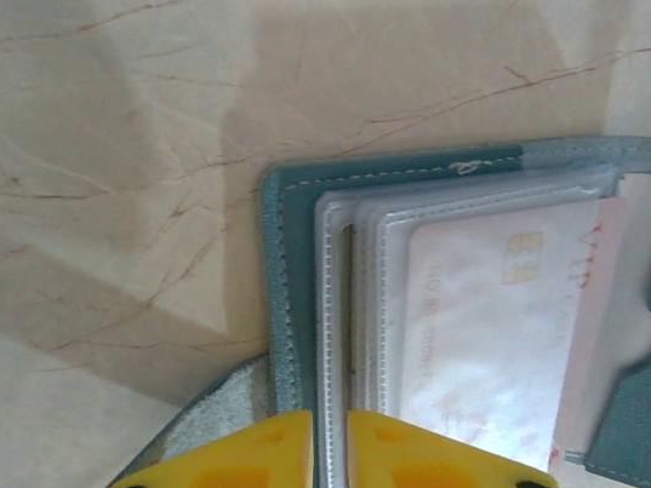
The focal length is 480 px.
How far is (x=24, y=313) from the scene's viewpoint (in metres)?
0.08

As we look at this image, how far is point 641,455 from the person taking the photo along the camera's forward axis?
144 mm

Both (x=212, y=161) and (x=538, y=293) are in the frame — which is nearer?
(x=212, y=161)

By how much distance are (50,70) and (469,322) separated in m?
0.09

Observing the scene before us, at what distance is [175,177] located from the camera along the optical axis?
0.08 meters

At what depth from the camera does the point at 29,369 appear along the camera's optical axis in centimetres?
8.6

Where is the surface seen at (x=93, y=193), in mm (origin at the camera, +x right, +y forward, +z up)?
(-38, 79, 8)

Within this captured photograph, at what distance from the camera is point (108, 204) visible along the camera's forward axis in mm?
80

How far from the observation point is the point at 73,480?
0.10 meters

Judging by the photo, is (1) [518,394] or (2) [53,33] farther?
(1) [518,394]

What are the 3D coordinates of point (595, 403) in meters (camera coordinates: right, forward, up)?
(0.081, 0.140, -0.048)

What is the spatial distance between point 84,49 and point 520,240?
0.282ft

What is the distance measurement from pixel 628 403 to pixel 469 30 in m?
0.12

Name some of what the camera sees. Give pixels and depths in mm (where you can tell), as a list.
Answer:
- table (92, 144): 76 mm
- clear sleeve (364, 267)

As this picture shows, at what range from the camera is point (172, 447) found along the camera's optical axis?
0.320 ft

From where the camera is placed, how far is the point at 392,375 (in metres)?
0.09

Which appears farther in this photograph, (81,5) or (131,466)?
(131,466)

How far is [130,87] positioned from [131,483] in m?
0.06
